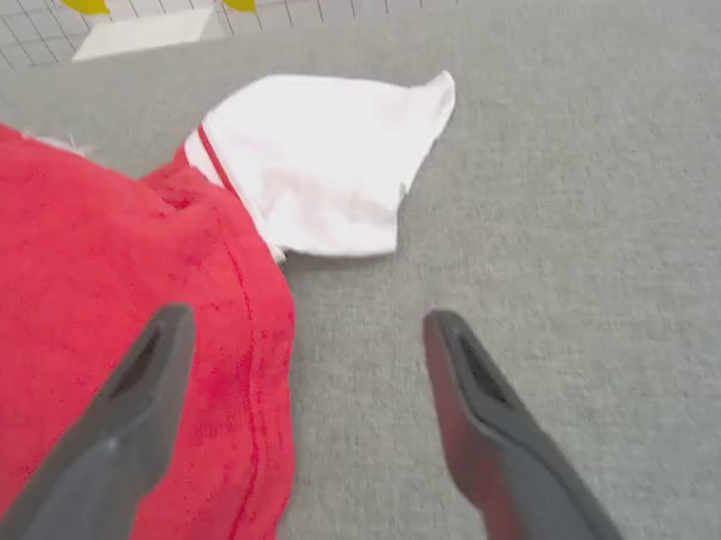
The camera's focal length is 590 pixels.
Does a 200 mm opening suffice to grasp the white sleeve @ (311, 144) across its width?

yes

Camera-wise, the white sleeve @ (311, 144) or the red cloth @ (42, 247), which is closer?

red cloth

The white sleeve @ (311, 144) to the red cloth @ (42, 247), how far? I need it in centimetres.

12.7

